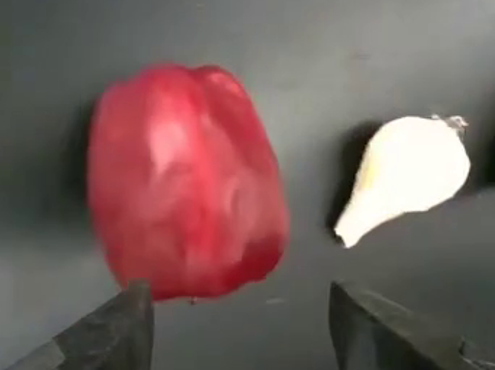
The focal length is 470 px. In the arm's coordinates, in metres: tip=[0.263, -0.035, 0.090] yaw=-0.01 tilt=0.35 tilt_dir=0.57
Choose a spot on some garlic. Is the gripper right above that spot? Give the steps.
Garlic: at (414, 169)
Spot straight below the gripper: (202, 265)
Error right in the picture ≈ 0.101 m
Error up in the picture ≈ 0.025 m
Picture right, in the arm's axes = (cos(yaw), sin(yaw)) = (cos(-0.01), sin(-0.01)) = (1.000, -0.010)
Picture up, in the arm's axes = (-sin(yaw), cos(yaw)) = (0.010, 1.000)
Move = error right × picture right + error up × picture up = 0.101 × (1.000, -0.010) + 0.025 × (0.010, 1.000) = (0.101, 0.024) m
Target = tip + move = (0.263, -0.035) + (0.101, 0.024) = (0.364, -0.011) m
Distance to move = √(0.101² + 0.024²) = 0.104 m
Lined up (within 0.02 m)? 0.104 ≥ 0.02, so no
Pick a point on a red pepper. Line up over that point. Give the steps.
Red pepper: at (185, 190)
Spot straight below the gripper: (202, 265)
Error right in the picture ≈ -0.004 m
Error up in the picture ≈ 0.022 m
Picture right, in the arm's axes = (cos(yaw), sin(yaw)) = (cos(-0.01), sin(-0.01)) = (1.000, -0.010)
Picture up, in the arm's axes = (-sin(yaw), cos(yaw)) = (0.010, 1.000)
Move = error right × picture right + error up × picture up = -0.004 × (1.000, -0.010) + 0.022 × (0.010, 1.000) = (-0.004, 0.022) m
Target = tip + move = (0.263, -0.035) + (-0.004, 0.022) = (0.259, -0.013) m
Distance to move = √((-0.004)² + 0.022²) = 0.022 m
Lined up to begin with (within 0.02 m)? 0.022 ≥ 0.02, so no
